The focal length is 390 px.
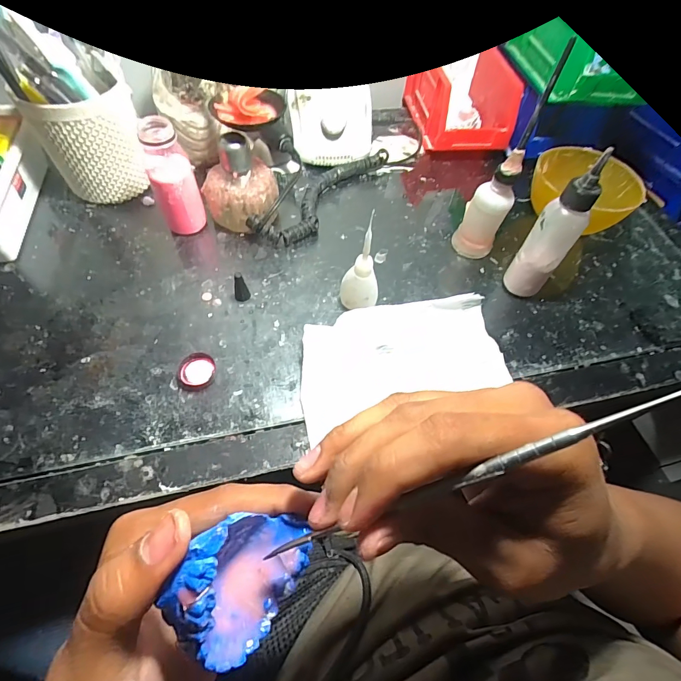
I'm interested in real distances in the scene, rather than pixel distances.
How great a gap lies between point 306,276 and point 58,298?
233mm

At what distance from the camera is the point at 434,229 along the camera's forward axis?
1.459 feet

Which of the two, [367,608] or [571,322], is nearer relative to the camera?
[367,608]

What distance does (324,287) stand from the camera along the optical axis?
1.277 feet

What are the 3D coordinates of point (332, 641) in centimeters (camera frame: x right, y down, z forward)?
(-0.6, 19.9, 25.5)

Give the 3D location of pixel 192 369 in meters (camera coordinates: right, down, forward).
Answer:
(-0.126, 0.024, 0.328)

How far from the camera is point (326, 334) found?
33.4 cm

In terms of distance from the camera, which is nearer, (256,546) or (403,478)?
(403,478)

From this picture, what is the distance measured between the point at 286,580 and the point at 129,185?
42.4 centimetres

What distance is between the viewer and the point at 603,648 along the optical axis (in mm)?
224

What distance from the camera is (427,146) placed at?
52.1cm

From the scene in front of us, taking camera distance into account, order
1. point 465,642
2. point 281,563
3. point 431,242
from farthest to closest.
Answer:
point 431,242
point 465,642
point 281,563

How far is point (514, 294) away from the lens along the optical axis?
0.396 meters

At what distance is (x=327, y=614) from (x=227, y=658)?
144mm

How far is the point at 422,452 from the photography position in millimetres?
129

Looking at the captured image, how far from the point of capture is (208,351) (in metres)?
0.344

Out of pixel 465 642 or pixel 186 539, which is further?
pixel 465 642

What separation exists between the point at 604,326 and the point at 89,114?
525mm

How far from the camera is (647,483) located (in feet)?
1.701

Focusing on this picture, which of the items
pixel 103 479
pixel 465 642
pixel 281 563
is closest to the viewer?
pixel 281 563

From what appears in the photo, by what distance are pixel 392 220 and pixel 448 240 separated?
68 millimetres

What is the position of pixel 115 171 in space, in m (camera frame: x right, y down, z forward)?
(-0.234, -0.175, 0.400)

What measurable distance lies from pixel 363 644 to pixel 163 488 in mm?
173
